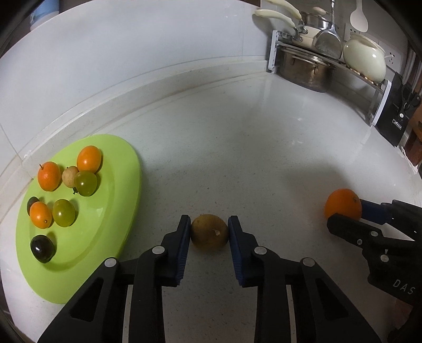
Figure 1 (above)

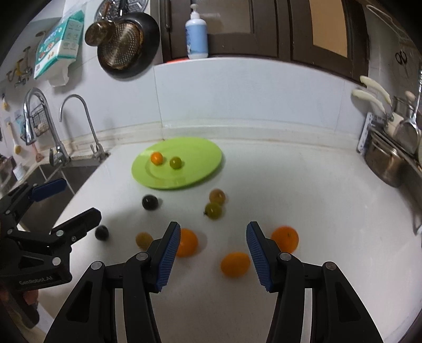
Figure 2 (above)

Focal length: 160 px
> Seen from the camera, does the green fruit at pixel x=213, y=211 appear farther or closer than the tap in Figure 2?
closer
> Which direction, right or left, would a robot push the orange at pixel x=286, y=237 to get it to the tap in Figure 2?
left
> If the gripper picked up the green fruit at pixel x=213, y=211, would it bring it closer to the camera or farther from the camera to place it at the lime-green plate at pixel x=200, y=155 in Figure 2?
farther
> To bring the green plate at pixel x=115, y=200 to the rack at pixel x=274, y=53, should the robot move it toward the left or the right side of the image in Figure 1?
right
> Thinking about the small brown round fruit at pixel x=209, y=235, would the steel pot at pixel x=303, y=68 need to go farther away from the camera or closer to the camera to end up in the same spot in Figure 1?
closer
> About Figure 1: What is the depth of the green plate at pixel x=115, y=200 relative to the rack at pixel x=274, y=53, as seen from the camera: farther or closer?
closer
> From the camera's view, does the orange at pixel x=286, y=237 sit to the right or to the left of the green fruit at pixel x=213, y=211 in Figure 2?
right
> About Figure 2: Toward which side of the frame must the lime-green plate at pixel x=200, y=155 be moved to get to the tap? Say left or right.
left
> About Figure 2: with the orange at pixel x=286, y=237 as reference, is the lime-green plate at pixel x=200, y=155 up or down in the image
up
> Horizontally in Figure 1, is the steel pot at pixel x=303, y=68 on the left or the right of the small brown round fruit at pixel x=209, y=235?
right
